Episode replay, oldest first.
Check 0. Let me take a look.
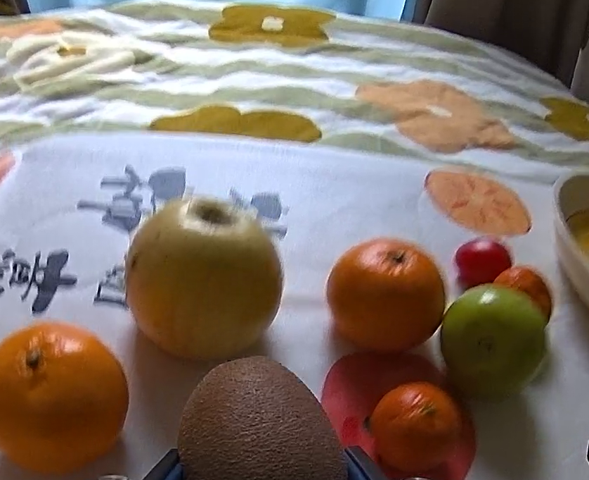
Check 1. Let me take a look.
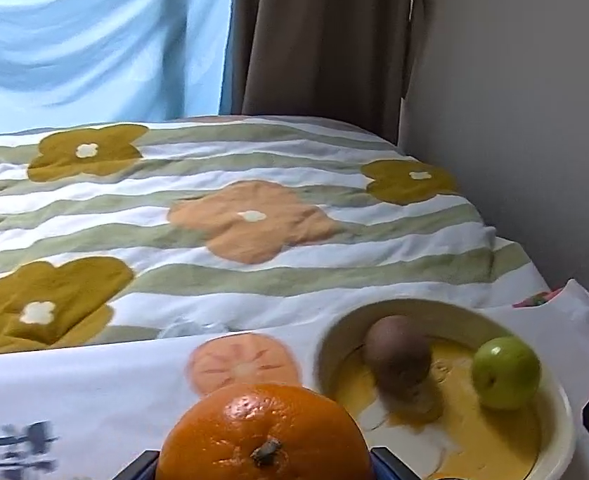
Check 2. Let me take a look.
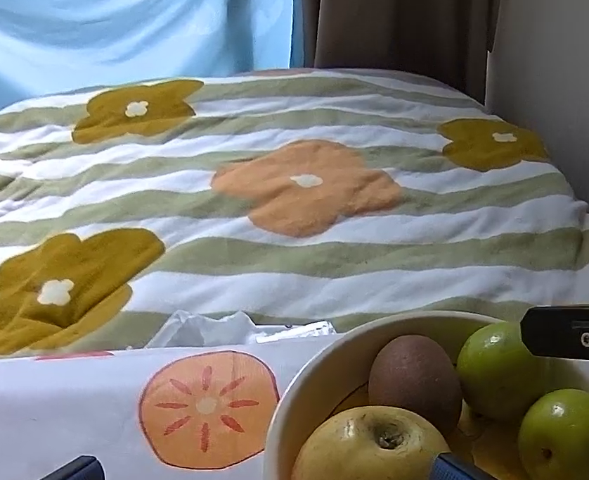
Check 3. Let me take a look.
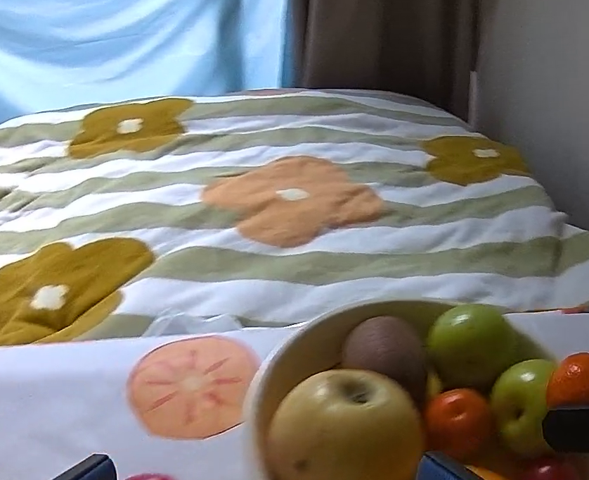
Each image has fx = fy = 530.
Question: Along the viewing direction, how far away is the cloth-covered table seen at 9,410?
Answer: approx. 28.4 centimeters

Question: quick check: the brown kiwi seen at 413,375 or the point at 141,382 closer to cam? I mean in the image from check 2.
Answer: the brown kiwi seen at 413,375

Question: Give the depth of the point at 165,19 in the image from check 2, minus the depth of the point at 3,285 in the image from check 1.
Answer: 65.8 centimeters

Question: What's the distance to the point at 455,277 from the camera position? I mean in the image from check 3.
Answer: approx. 69.3 centimeters

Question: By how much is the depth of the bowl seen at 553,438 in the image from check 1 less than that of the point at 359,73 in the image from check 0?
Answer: 67.0 centimeters

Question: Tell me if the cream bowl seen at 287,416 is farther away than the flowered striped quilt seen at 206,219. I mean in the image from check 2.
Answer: no

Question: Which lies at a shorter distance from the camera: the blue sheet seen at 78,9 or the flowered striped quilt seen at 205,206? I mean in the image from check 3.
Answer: the flowered striped quilt

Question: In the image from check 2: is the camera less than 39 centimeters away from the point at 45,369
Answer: yes

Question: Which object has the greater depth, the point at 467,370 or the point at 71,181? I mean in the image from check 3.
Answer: the point at 71,181

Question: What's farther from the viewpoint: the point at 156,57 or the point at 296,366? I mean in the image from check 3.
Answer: the point at 156,57

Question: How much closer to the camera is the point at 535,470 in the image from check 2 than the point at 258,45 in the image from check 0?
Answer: 84.3 centimeters

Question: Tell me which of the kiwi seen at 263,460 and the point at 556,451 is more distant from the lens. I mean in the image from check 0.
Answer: the point at 556,451

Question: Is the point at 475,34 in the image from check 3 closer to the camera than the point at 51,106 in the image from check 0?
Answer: no

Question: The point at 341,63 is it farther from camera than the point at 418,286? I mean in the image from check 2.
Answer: yes

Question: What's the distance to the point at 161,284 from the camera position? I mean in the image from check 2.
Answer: approx. 63.4 centimeters

